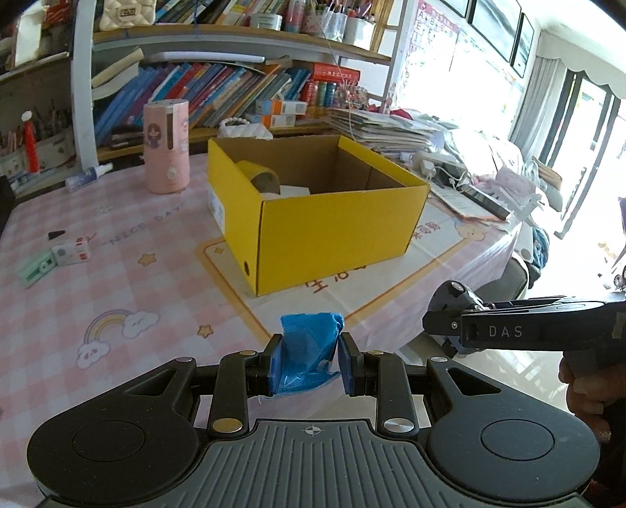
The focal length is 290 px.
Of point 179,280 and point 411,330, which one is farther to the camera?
point 411,330

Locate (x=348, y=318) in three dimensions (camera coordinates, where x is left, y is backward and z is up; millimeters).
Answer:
(-37, -319, -53)

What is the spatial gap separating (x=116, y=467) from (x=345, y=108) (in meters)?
1.035

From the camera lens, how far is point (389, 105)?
3.022 ft

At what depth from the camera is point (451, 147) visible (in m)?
1.412

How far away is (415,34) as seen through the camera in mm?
1089

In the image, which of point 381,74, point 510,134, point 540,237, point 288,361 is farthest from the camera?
point 510,134

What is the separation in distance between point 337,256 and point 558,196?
11.473ft

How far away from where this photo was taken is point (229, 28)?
1.611ft

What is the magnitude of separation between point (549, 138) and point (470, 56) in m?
2.240

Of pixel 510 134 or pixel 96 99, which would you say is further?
pixel 510 134

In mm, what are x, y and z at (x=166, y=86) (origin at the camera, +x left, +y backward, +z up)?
(367, -547, 452)

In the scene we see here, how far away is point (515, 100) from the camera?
7.479 ft

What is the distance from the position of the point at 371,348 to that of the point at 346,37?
0.849 metres

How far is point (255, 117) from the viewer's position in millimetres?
719

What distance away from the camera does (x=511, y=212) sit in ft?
2.325

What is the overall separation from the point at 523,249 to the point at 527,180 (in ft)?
1.238

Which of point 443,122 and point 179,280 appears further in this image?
point 443,122

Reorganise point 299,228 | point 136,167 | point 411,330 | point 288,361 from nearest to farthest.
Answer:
1. point 288,361
2. point 299,228
3. point 411,330
4. point 136,167

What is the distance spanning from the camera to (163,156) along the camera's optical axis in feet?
1.377

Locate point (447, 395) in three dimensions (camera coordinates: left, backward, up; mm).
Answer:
(-36, -69, -34)

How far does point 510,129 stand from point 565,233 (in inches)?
54.60

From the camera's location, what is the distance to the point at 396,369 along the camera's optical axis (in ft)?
0.286
